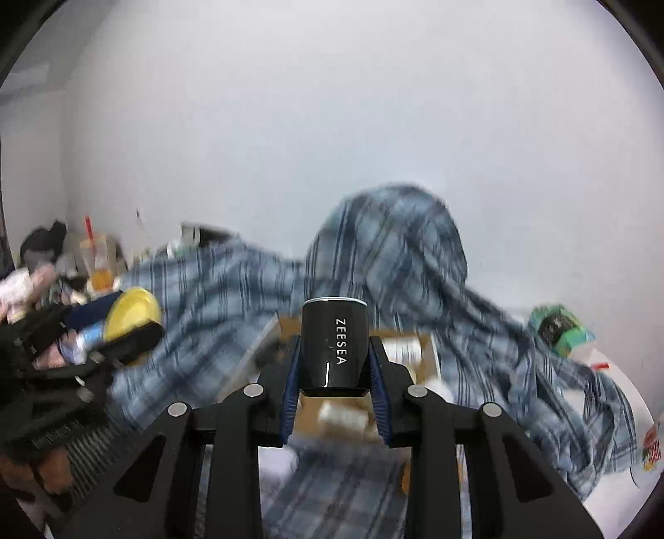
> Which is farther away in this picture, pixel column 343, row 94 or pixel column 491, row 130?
Farther: pixel column 343, row 94
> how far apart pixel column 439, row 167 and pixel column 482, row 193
Close to 9.4 cm.
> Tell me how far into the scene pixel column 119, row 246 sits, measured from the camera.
Maybe 93.6 cm.
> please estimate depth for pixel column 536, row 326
I'd estimate 35.6 cm.
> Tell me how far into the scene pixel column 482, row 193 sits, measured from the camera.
Roughly 39.4 cm.
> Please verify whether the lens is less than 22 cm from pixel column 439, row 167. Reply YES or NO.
NO
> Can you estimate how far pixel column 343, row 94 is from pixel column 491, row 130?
Roughly 28.9 cm.
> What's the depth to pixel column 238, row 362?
I'd say 34.4 cm.
